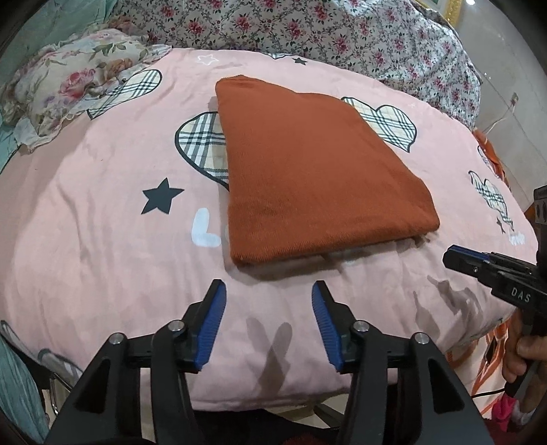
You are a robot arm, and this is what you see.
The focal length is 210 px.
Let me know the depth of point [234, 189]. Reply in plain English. The photo places point [234, 189] at a depth of 0.167 m.
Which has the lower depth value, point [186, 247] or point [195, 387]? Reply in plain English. Between point [186, 247] and point [195, 387], the one that comes first in depth is point [195, 387].
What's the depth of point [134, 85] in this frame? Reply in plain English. Relative to the camera, point [134, 85] sits at a depth of 0.313 m.
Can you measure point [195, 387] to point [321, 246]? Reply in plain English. distance from point [195, 387] to point [321, 246] is roughly 0.141 m
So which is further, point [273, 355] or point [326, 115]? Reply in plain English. From the camera's viewpoint, the farther of point [273, 355] and point [326, 115] is point [326, 115].
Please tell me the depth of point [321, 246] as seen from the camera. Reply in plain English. The camera is separated from point [321, 246] by 0.157 m.
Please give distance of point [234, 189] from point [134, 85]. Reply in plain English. From point [234, 189] to point [134, 85] it is 0.401 m.
